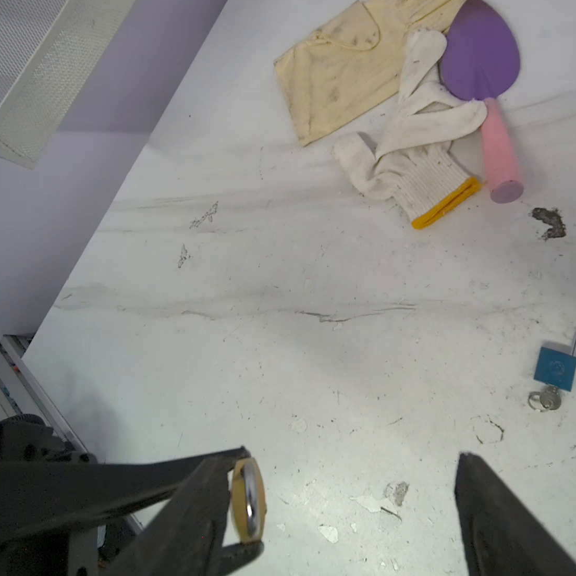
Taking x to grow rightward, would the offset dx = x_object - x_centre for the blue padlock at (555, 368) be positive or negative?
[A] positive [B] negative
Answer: [A]
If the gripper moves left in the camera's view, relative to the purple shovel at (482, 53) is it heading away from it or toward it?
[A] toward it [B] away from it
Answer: [B]
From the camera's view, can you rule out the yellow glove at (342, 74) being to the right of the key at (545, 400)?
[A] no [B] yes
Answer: [B]
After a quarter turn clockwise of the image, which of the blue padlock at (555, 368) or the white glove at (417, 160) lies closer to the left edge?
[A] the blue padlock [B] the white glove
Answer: [A]
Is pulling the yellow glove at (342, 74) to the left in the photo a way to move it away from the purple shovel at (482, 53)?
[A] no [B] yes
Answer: [B]
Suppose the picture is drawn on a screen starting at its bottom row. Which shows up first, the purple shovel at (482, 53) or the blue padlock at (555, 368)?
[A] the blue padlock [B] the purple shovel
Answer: [A]
